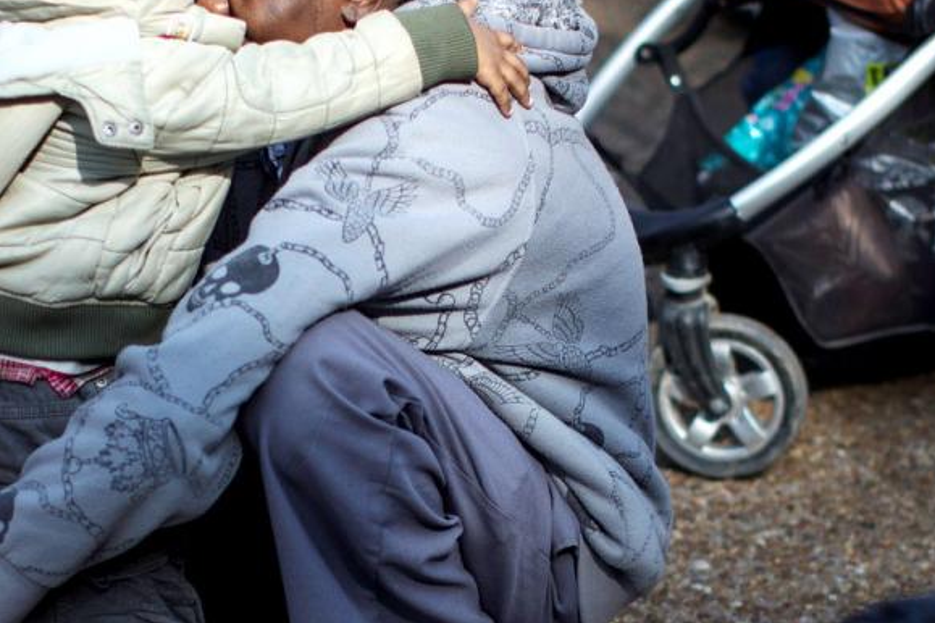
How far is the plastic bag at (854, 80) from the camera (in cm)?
369.5
